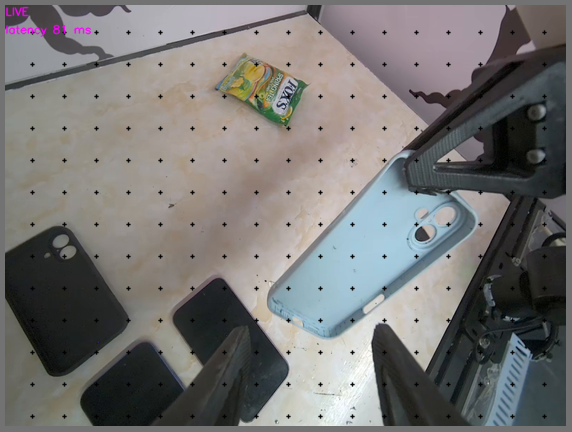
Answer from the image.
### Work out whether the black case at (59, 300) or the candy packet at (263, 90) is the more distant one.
the candy packet

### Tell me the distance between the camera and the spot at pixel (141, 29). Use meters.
0.479 m

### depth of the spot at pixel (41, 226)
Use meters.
0.329 m

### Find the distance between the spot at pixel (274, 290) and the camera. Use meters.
0.189 m

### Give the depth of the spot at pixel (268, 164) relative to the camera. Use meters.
0.419 m

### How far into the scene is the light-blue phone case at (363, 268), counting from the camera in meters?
0.172 m

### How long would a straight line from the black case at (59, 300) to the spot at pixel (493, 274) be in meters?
0.634 m

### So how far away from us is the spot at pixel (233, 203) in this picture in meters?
0.381 m

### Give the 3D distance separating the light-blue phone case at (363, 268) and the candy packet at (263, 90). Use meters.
0.402 m

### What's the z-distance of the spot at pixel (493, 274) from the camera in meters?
0.391 m

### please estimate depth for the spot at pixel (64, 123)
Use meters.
0.389 m

